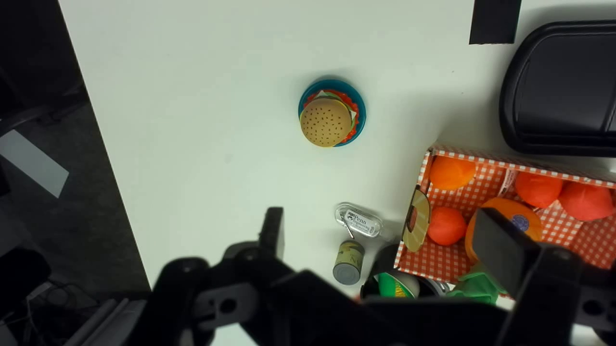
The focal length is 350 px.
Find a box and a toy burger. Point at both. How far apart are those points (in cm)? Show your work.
Box: pixel (439, 262), depth ≈ 48.8 cm
Toy burger: pixel (332, 108), depth ≈ 45.0 cm
Gap in the image plane ≈ 25.5 cm
Depth gap = 48.8 - 45.0 = 3.8 cm
Total distance = √(gap in the image plane² + depth gap²) = √(25.5² + 3.8²) = 25.8 cm
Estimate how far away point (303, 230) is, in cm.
62.1
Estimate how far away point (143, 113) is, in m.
0.60
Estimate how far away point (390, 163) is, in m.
0.53
